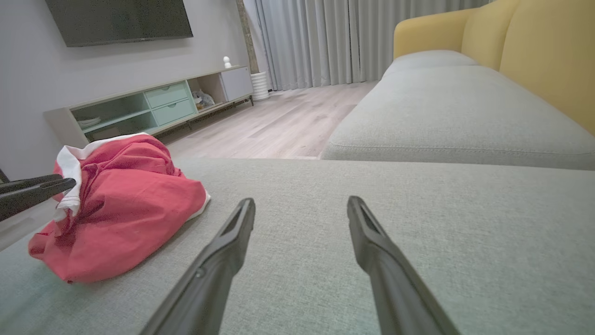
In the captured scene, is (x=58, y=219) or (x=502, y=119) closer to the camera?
(x=58, y=219)

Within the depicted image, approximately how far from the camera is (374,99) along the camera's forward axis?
77.6 cm

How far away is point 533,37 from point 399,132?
0.79 m

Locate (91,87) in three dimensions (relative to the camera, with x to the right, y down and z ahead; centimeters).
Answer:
(-160.0, -76.7, 171.7)

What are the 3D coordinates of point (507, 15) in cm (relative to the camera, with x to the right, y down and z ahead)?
(101.3, -82.4, 103.6)

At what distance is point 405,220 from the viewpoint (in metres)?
0.22

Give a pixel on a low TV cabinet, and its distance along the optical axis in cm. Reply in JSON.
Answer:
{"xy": [153, 107], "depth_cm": 186.1}

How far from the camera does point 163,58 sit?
2202 millimetres

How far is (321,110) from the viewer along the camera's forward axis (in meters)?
2.20

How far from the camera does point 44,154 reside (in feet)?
4.99

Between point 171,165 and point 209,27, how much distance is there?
121.80 inches

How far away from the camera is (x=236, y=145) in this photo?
1706 millimetres

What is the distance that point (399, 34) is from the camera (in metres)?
2.22

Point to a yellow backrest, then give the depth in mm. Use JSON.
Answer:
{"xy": [544, 56], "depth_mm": 688}

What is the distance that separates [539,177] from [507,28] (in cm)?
128.6

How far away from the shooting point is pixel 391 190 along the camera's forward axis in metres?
0.27

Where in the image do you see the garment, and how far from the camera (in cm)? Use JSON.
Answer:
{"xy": [121, 210], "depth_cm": 23.8}

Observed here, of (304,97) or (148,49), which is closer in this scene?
(148,49)

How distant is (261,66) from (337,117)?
2.32 m

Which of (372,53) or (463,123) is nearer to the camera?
(463,123)
